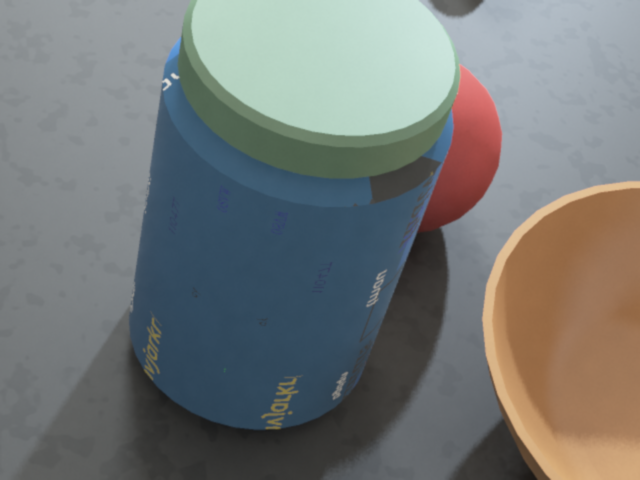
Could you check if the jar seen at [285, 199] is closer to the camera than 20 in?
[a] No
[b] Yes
[b]
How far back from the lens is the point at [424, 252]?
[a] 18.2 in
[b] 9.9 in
[a]
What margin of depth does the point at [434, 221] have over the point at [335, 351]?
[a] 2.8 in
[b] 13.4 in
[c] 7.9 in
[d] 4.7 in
[a]
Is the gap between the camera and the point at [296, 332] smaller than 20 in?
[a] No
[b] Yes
[b]
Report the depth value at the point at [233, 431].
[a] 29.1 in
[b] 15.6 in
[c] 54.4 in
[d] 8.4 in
[b]
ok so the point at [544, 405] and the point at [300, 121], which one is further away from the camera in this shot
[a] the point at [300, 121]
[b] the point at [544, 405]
[b]
